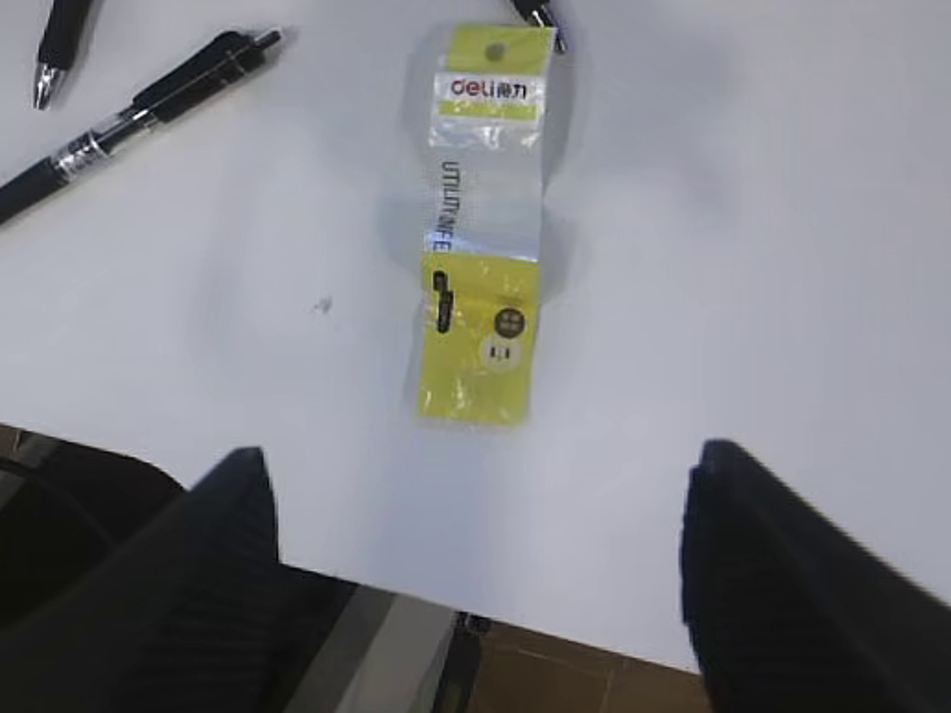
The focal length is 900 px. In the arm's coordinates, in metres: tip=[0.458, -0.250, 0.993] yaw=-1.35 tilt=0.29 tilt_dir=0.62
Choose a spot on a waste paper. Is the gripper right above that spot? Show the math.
Waste paper: pixel (483, 251)
Spot straight below the gripper: (526, 269)
Offset right in the picture ≈ -0.014 m
Offset up in the picture ≈ 0.006 m
Picture right, in the arm's axes = (cos(yaw), sin(yaw)) = (cos(-1.35), sin(-1.35)) = (0.219, -0.976)
Picture up, in the arm's axes = (-sin(yaw), cos(yaw)) = (0.976, 0.219)
Move = offset right × picture right + offset up × picture up = -0.014 × (0.219, -0.976) + 0.006 × (0.976, 0.219) = (0.003, 0.015) m
Goal = tip + move = (0.458, -0.250) + (0.003, 0.015) = (0.461, -0.235) m
Length of the move = √(0.003² + 0.015²) = 0.015 m
Lined up (within 0.02 m)? 0.015 < 0.02, so yes
